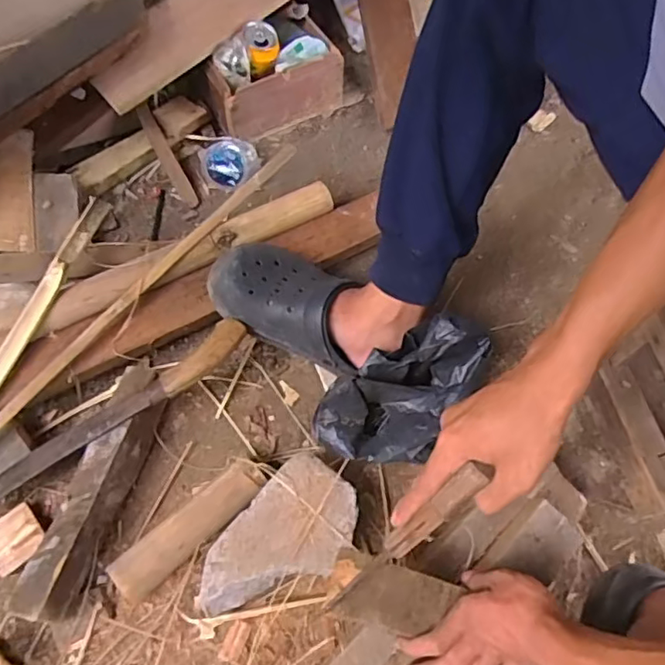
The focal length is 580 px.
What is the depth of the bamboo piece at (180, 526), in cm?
63.6
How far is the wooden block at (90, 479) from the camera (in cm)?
64.6
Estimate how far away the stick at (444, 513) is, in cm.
43.4
